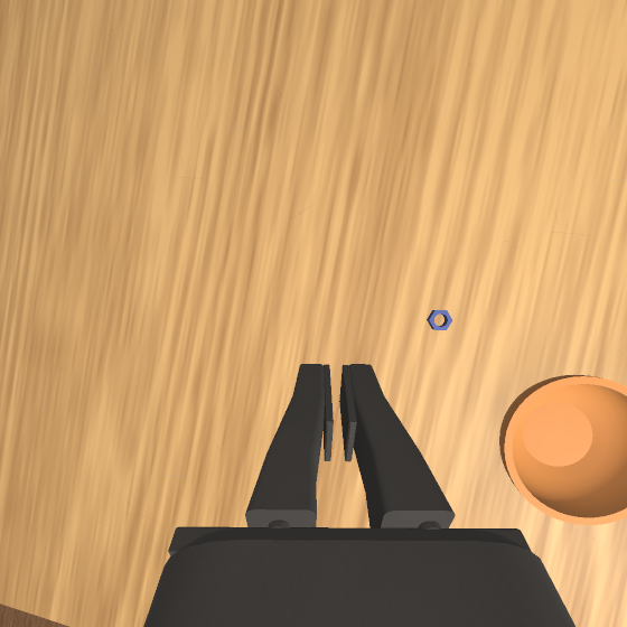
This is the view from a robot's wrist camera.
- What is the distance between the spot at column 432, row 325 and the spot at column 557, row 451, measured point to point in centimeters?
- about 11.2cm
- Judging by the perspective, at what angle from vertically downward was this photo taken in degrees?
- about 7 deg
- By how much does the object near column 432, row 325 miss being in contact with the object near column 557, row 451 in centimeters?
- about 5.5cm
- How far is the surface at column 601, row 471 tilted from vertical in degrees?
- about 54 deg
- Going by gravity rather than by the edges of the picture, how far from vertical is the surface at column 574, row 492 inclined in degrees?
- about 45 deg
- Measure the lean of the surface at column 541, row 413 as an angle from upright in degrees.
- about 89 deg
